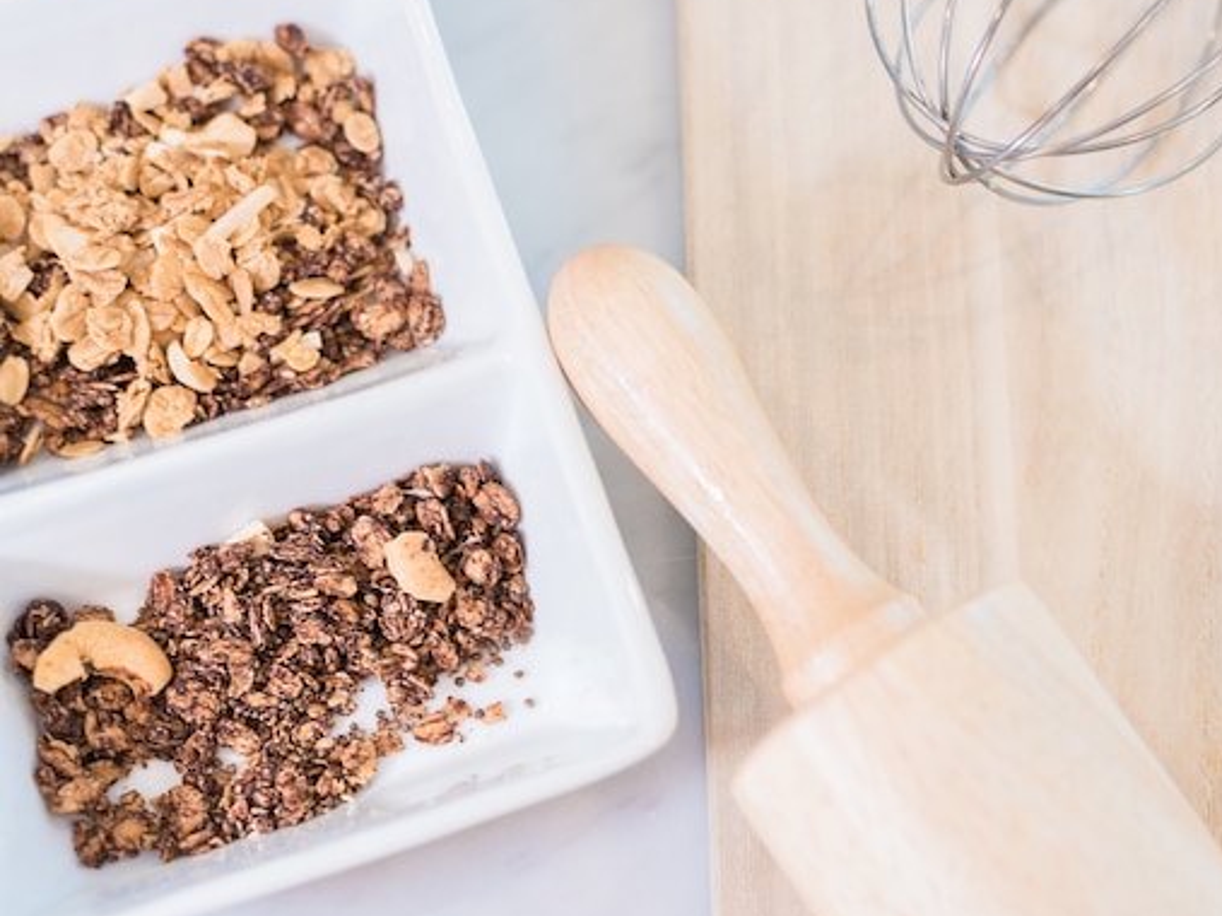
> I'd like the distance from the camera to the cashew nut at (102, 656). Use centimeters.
Depth: 43.4 cm.
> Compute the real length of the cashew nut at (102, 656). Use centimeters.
Best guess, 2.5 cm.
